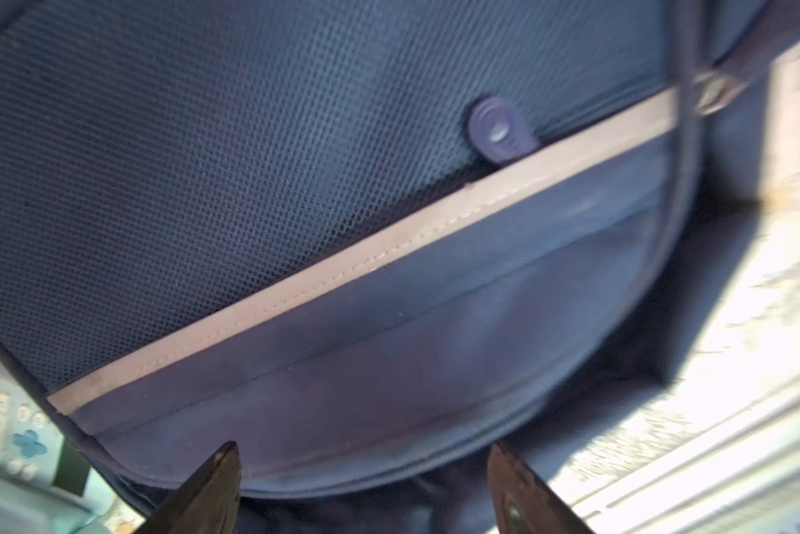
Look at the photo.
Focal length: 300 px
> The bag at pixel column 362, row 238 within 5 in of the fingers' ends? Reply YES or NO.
YES.
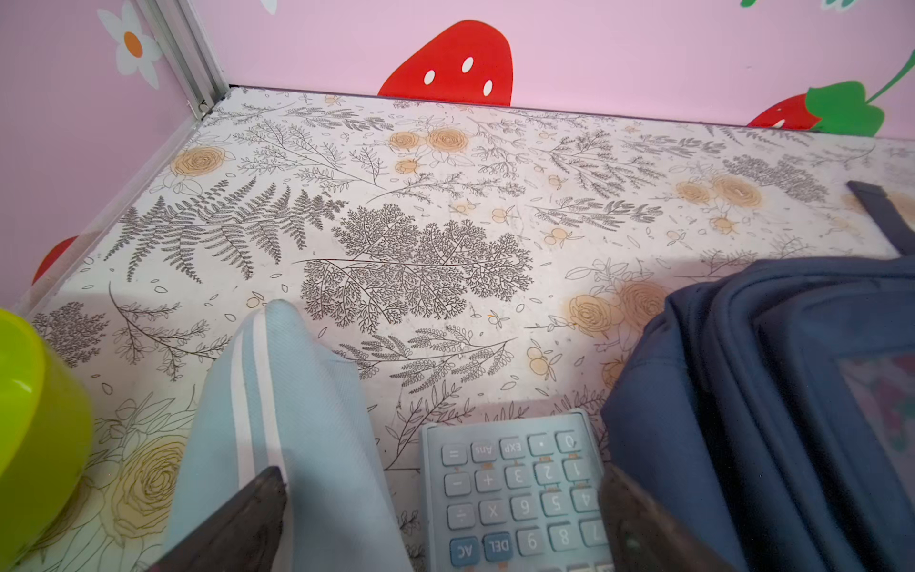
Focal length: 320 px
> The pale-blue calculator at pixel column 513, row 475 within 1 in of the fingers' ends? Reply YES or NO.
NO.
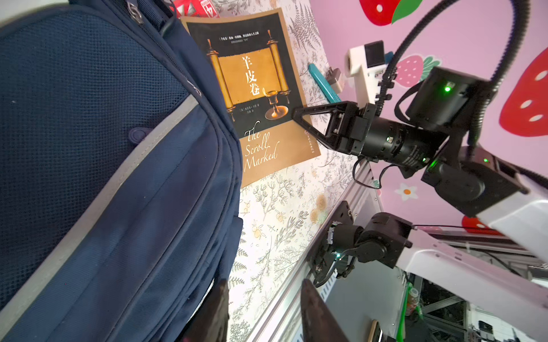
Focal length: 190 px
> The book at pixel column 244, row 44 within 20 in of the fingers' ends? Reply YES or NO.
YES.
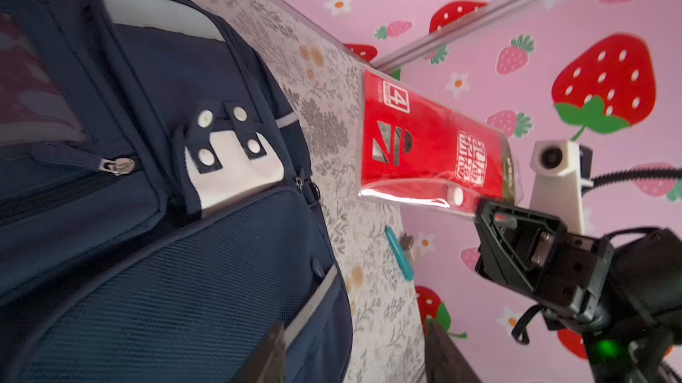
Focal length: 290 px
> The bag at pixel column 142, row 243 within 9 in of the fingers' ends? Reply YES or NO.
YES.
